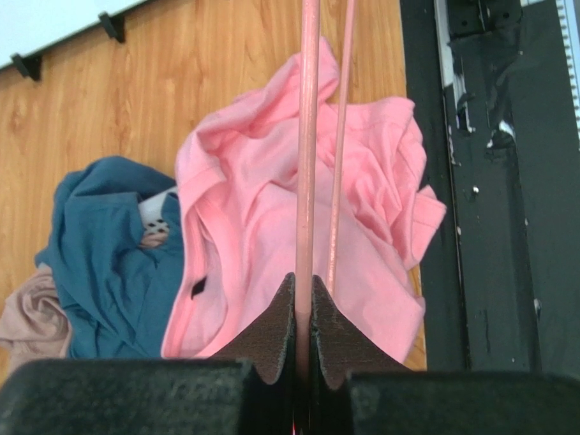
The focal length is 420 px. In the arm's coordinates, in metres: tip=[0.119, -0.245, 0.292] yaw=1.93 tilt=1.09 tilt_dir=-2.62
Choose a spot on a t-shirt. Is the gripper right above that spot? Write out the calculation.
T-shirt: at (256, 229)
Spot straight below the gripper: (378, 301)
Error right in the picture ≈ -0.092 m
Error up in the picture ≈ 0.057 m
Picture right, in the arm's axes = (cos(yaw), sin(yaw)) = (cos(1.93), sin(1.93)) = (-0.352, 0.936)
Picture up, in the arm's axes = (-sin(yaw), cos(yaw)) = (-0.936, -0.352)
Move = error right · picture right + error up · picture up = -0.092 · (-0.352, 0.936) + 0.057 · (-0.936, -0.352) = (-0.021, -0.106) m
Target = tip + move = (0.119, -0.245) + (-0.021, -0.106) = (0.098, -0.351) m
Length of the move = √((-0.021)² + (-0.106)²) = 0.108 m
Lined up (within 0.02 m)? 0.108 ≥ 0.02, so no
